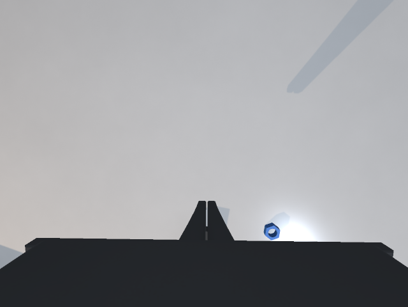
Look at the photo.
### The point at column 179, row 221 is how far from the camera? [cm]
About 19.9 centimetres

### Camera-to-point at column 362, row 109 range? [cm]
About 17.7 centimetres

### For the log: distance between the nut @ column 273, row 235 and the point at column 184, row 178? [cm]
About 10.1 centimetres

